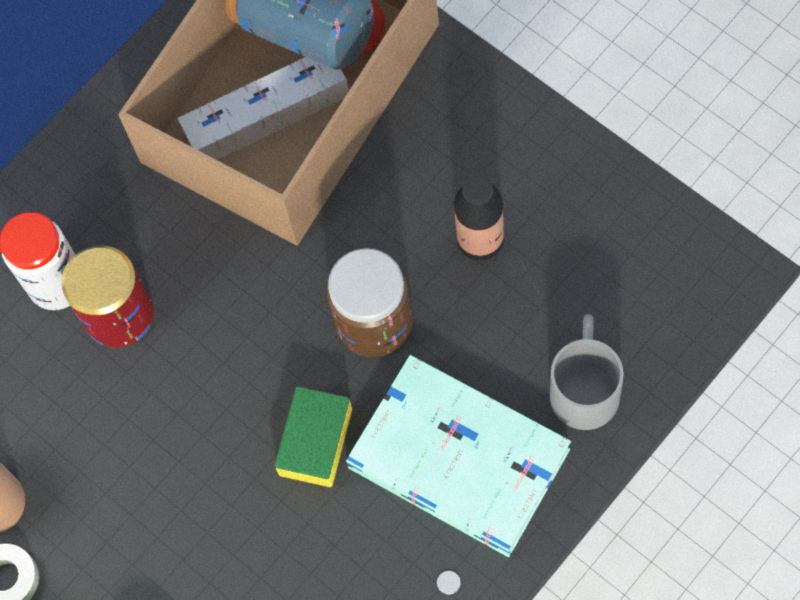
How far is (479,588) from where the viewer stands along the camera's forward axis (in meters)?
1.861

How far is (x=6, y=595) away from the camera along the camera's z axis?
6.131ft

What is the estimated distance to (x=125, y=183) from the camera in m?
2.037

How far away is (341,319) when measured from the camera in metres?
1.863

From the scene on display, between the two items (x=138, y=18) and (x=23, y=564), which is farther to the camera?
(x=138, y=18)

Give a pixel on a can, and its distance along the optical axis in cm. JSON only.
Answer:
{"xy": [107, 296], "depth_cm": 187.4}

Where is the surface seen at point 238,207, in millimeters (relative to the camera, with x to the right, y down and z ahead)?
(-170, -98, 1992)

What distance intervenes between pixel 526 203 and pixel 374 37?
244 millimetres

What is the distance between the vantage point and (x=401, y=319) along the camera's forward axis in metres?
1.886

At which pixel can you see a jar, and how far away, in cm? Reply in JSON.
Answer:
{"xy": [369, 302], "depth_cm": 184.7}

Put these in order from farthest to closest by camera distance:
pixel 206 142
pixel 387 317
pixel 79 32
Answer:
1. pixel 79 32
2. pixel 206 142
3. pixel 387 317

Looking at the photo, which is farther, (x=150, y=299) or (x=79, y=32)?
(x=79, y=32)

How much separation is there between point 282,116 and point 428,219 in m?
0.192

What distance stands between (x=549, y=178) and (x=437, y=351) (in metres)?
0.226

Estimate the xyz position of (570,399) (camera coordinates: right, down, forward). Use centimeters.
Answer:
(17.3, 10.1, 191.8)

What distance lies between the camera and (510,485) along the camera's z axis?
186.5 cm

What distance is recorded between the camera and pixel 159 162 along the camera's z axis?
78.89 inches

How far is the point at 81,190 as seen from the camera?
203.7 centimetres

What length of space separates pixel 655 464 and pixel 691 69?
2.010ft
